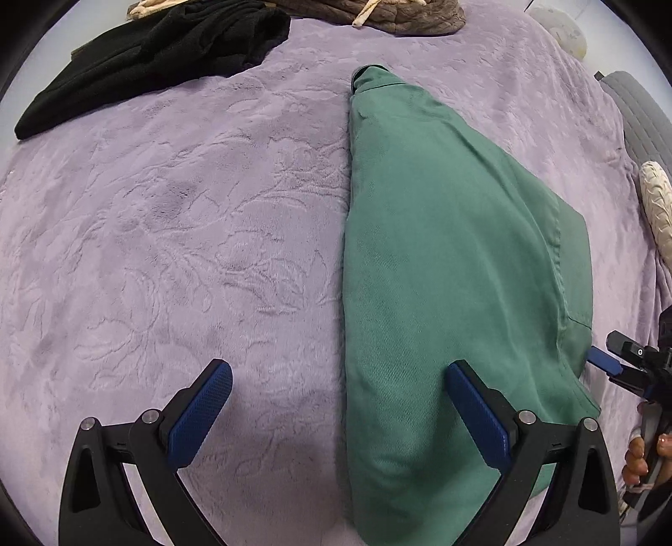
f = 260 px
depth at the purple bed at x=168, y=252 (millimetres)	143
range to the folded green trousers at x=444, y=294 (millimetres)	131
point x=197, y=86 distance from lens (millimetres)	178
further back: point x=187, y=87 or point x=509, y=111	point x=509, y=111
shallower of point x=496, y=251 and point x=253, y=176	point x=496, y=251
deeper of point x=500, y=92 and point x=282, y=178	point x=500, y=92
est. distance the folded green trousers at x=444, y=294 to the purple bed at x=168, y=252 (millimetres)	171
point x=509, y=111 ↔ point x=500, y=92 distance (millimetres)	52
